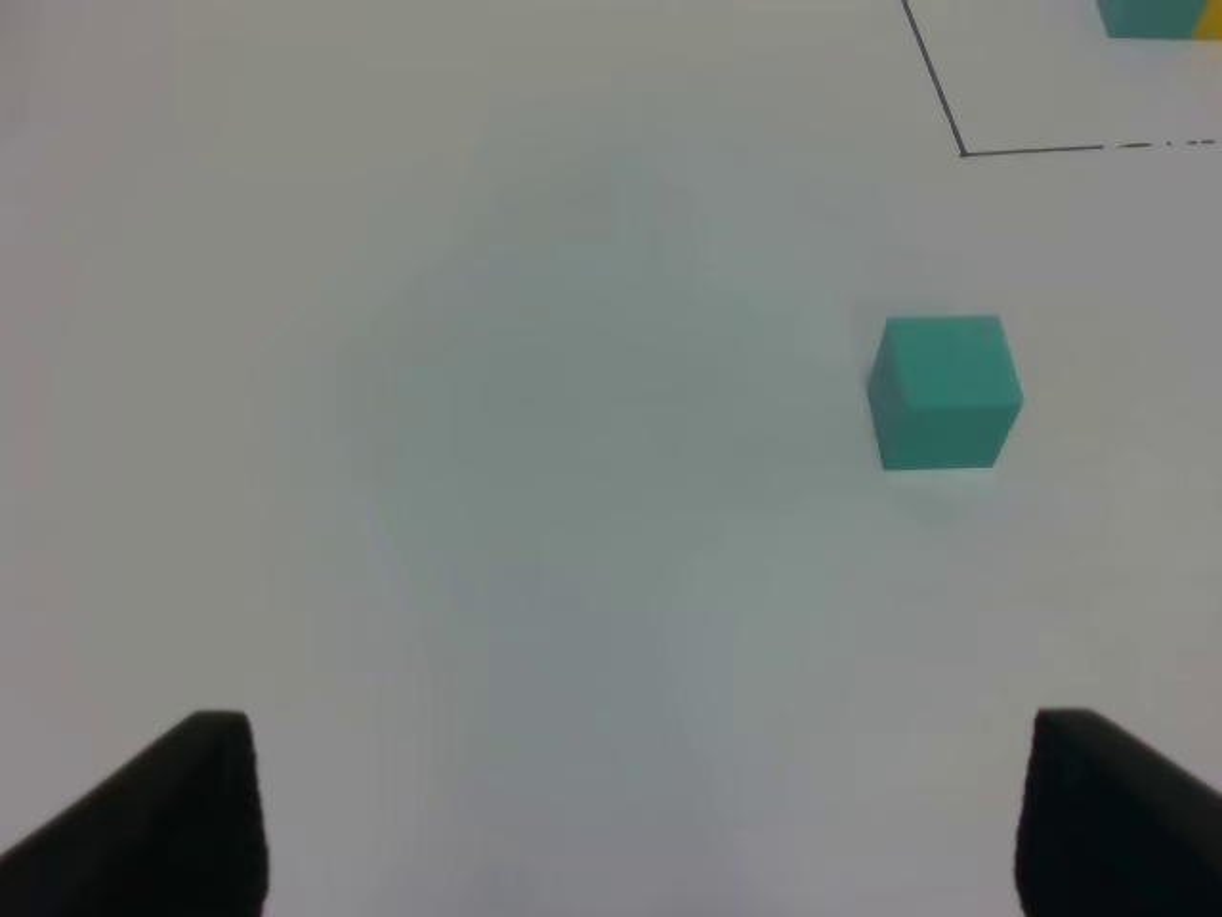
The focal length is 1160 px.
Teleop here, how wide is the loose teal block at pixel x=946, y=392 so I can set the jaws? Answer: approximately 49 millimetres
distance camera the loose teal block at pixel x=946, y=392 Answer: approximately 349 millimetres
